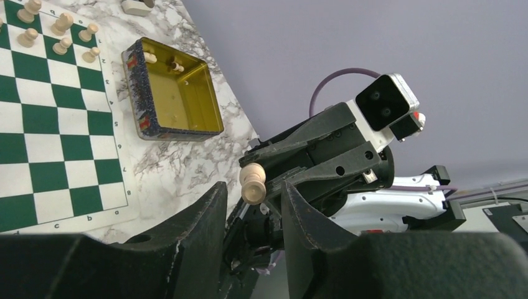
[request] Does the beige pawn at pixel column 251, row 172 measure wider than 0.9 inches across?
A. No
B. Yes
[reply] A. No
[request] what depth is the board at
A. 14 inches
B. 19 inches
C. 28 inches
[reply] A. 14 inches
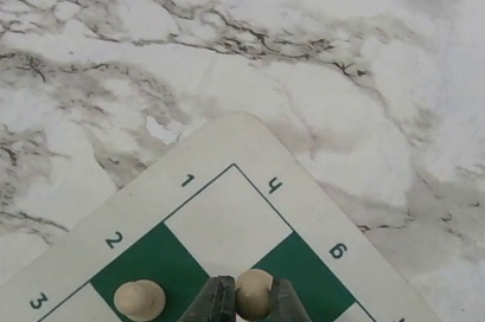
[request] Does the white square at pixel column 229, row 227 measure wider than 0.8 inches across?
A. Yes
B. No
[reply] A. Yes
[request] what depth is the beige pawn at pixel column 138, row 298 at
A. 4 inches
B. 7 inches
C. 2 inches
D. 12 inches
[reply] B. 7 inches
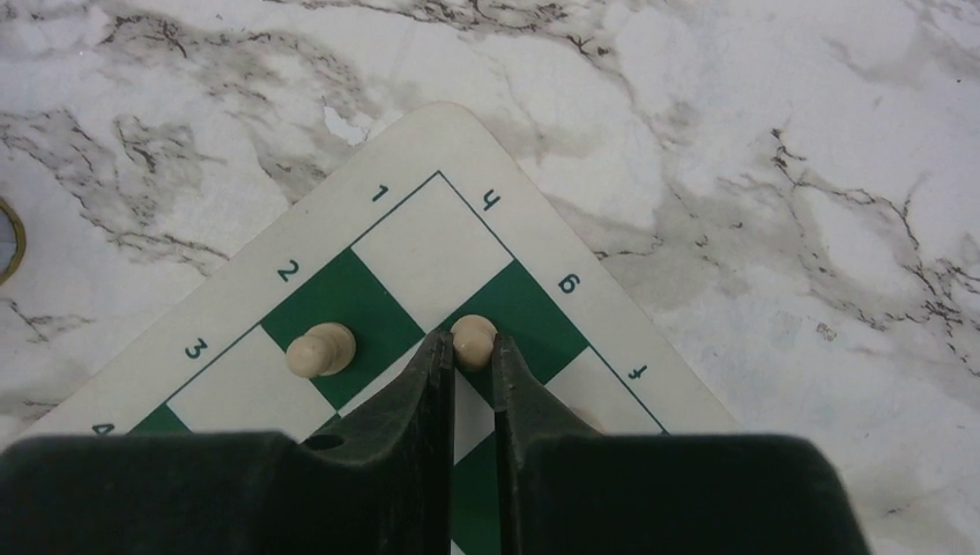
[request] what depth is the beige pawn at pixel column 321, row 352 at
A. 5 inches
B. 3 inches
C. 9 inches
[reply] A. 5 inches
